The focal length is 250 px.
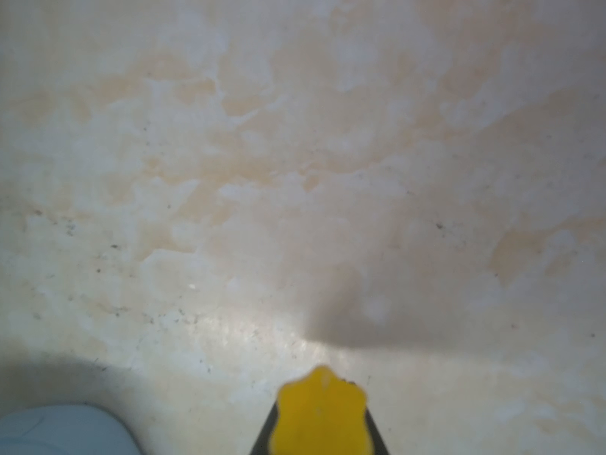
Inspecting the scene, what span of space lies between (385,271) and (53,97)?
0.15 m

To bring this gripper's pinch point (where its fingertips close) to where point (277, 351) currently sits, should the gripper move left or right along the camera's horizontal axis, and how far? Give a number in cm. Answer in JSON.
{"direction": "left", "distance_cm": 1.9}

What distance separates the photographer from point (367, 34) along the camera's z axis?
0.284ft

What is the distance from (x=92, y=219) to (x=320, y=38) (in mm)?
119

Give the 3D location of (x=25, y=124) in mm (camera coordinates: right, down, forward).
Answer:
(-115, -40, 117)

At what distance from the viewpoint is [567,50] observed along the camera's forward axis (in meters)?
0.08

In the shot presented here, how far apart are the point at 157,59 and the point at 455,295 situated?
14.2 centimetres

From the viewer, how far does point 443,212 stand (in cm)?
9.2

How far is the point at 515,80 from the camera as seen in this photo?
81 mm

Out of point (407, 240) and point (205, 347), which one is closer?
point (407, 240)

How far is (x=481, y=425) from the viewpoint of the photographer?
0.347 feet

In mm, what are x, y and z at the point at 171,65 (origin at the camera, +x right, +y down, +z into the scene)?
(-48, -55, 101)

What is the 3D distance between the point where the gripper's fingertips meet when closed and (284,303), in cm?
3.5

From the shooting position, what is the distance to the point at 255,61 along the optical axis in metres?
0.10

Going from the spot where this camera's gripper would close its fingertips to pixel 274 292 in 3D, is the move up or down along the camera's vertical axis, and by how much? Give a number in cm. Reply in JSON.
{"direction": "up", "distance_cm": 2.9}

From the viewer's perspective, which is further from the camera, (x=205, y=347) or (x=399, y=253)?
(x=205, y=347)

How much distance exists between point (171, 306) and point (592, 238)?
0.570ft

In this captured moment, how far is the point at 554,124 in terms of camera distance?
8.1cm

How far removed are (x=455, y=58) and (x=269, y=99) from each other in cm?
6.5

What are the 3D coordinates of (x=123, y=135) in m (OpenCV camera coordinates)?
(-0.072, -0.034, 0.110)

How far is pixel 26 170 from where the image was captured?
12.1 centimetres

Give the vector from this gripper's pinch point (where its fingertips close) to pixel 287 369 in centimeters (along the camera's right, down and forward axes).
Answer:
(-1.4, 0.7, 2.6)

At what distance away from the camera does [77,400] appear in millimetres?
147

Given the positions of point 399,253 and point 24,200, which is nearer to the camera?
point 399,253

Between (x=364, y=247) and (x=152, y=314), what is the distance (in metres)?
0.10
